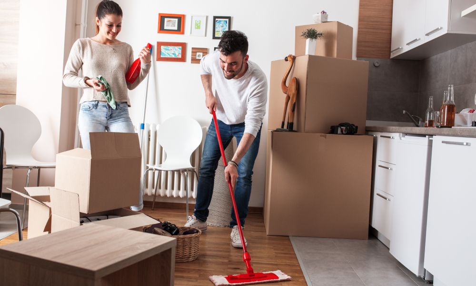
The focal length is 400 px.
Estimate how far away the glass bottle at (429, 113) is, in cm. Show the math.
Opposite edges: (429, 96), (429, 127)
True size ≈ 19.3 cm
Size in the image = 127 - 96 = 31 px
Depth = focal length × true size / size in the image = 400 × 19.3 / 31 = 249.0 cm
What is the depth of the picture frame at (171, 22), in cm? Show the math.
Opposite edges: (157, 23), (184, 23)
True size ≈ 22.6 cm
Size in the image = 184 - 157 = 27 px
Depth = focal length × true size / size in the image = 400 × 22.6 / 27 = 334.8 cm
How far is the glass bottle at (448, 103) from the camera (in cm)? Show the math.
Opposite edges: (449, 84), (447, 127)
True size ≈ 22.6 cm
Size in the image = √((449 - 447)² + (127 - 84)²) = 43 px
Depth = focal length × true size / size in the image = 400 × 22.6 / 43 = 210.2 cm
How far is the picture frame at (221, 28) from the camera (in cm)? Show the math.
Opposite edges: (218, 16), (218, 39)
True size ≈ 19.5 cm
Size in the image = 39 - 16 = 23 px
Depth = focal length × true size / size in the image = 400 × 19.5 / 23 = 339.1 cm
